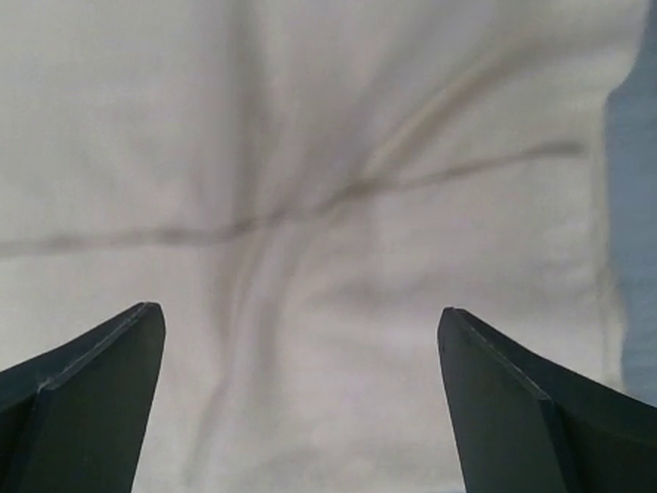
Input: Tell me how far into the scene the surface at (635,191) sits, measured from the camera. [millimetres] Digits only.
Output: 232
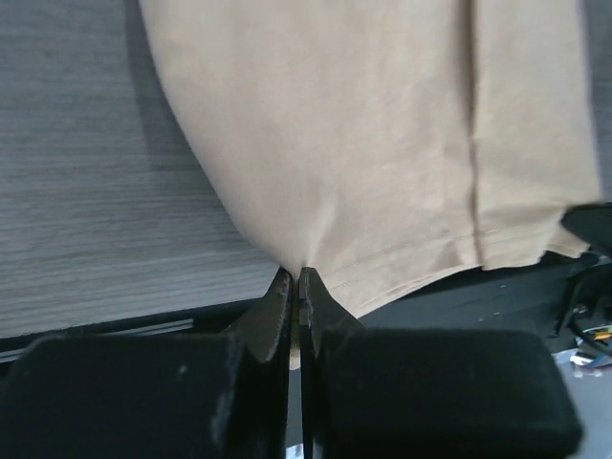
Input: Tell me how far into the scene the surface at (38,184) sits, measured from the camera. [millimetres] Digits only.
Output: 145
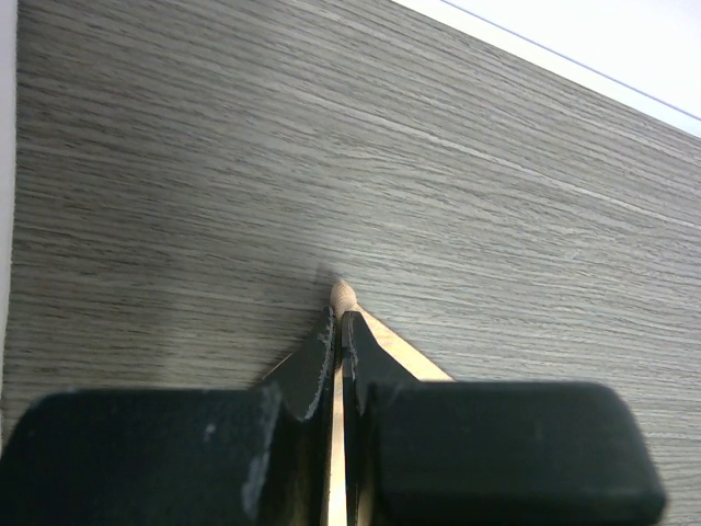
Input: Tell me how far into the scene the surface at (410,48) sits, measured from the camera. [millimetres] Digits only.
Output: 154
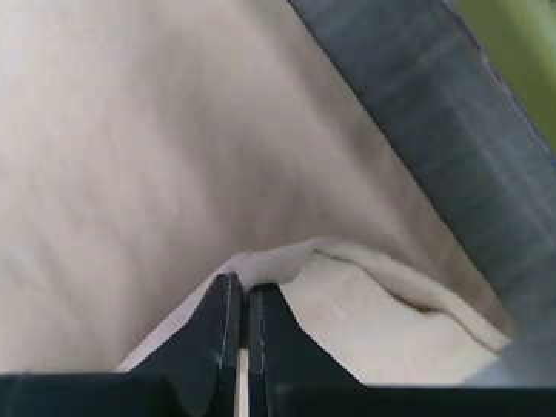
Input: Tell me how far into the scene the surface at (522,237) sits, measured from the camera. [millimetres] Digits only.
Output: 246
